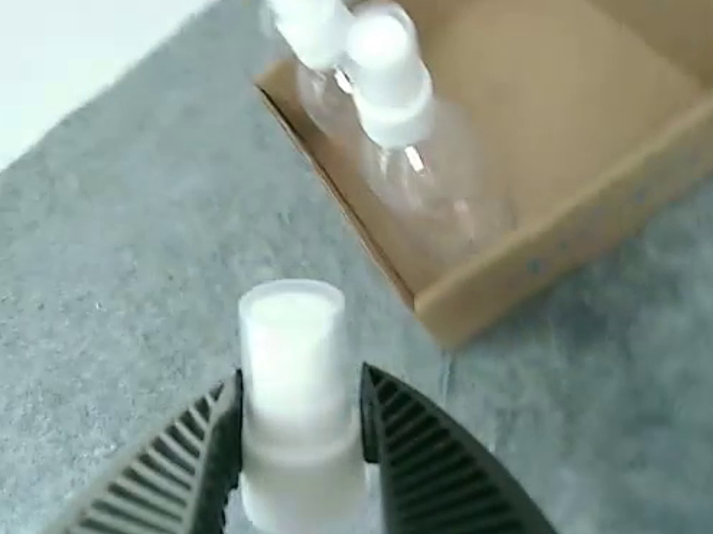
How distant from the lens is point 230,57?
15.26 inches

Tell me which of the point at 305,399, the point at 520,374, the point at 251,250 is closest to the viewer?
the point at 305,399

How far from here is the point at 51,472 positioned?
0.33 metres

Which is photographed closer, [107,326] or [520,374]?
[520,374]

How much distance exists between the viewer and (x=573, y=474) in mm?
235

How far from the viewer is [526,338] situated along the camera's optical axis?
25.6 cm

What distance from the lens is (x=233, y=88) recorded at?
37.8cm

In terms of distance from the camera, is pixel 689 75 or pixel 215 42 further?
pixel 215 42

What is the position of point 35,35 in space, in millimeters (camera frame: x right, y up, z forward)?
(-209, 151, 422)

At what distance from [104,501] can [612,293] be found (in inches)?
8.16

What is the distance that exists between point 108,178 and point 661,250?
30.3 centimetres

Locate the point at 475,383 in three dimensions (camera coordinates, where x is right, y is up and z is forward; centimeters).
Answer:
(4.7, -4.6, 25.8)

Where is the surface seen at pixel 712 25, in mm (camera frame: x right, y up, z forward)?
(138, 94, 265)

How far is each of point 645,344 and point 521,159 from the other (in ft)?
0.34

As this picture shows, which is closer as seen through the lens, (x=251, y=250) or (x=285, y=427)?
(x=285, y=427)

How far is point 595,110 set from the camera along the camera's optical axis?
301mm

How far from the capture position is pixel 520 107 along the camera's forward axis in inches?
12.39

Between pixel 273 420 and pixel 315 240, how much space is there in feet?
0.71

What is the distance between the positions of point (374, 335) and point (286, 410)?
183 mm

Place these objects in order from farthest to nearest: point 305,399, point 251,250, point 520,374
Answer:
1. point 251,250
2. point 520,374
3. point 305,399

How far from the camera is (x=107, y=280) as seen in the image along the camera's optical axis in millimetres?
364

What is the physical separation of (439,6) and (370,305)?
16.0 cm

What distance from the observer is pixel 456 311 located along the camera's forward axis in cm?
25.0
